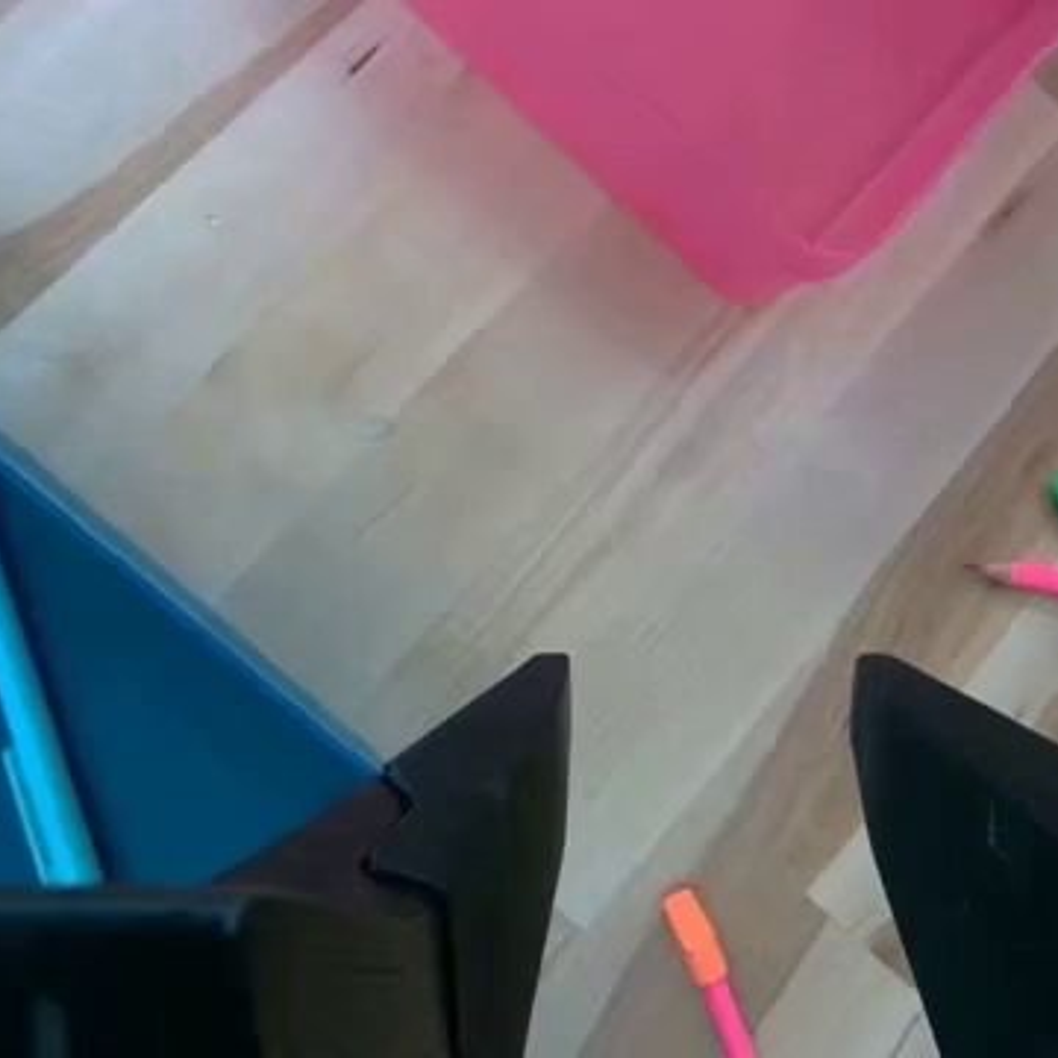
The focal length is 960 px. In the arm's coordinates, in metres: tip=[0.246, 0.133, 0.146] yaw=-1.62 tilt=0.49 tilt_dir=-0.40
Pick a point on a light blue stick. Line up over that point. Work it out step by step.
Light blue stick: pixel (36, 762)
Where the gripper would land: (574, 669)
Offset right in the picture ≈ -0.133 m
Offset up in the picture ≈ -0.023 m
Picture right, in the arm's axes = (cos(yaw), sin(yaw)) = (cos(-1.62), sin(-1.62)) = (-0.049, -0.999)
Picture up, in the arm's axes = (-sin(yaw), cos(yaw)) = (0.999, -0.049)
Move = offset right * picture right + offset up * picture up = -0.133 * (-0.049, -0.999) + (-0.023) * (0.999, -0.049) = (-0.016, 0.134) m
Target = tip + move = (0.246, 0.133) + (-0.016, 0.134) = (0.230, 0.267) m
Length of the move = sqrt((-0.016)^2 + 0.134^2) = 0.135 m
Lined up before the move (within 0.02 m)? 0.135 >= 0.02, so no
